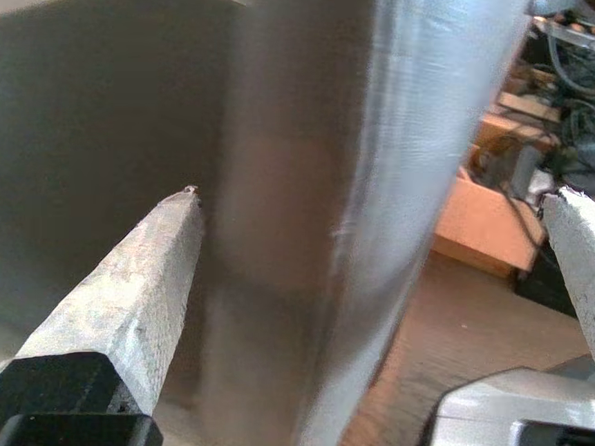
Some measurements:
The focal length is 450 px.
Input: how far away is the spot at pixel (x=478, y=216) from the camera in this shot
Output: 85.6 centimeters.
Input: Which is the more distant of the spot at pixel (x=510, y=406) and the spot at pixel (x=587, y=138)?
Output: The spot at pixel (x=587, y=138), it's more distant.
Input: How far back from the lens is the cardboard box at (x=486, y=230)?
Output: Close to 84.6 centimeters.
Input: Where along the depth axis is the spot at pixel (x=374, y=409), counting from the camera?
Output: Estimated at 76.9 centimeters.
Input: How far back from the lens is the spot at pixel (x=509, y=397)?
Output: 53.4 centimeters, roughly.
